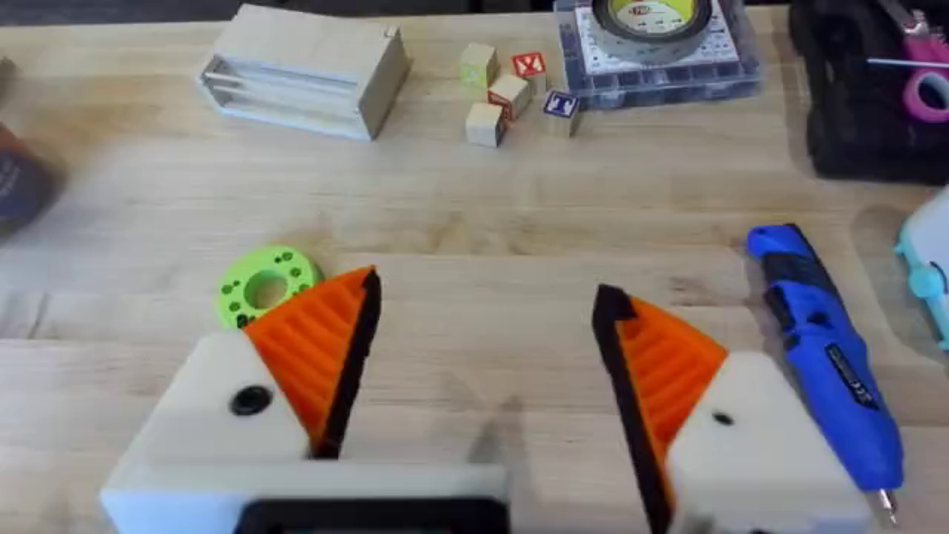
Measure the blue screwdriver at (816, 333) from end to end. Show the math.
Actual size ≈ 20.1 cm
Opposite edges: (766, 226), (890, 491)
Size in pixels = √((890 - 766)² + (491 - 226)²) = 293 px
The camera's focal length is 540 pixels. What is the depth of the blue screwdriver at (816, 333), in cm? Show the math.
Depth = focal length × actual size / size in pixels = 540 × 20.1 / 293 = 37.0 cm
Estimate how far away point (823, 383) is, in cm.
38.2
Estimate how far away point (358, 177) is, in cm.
53.7
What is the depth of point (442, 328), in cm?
46.0
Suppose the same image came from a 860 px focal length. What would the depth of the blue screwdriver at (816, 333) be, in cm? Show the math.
Depth = focal length × actual size / size in pixels = 860 × 20.1 / 293 = 59.0 cm
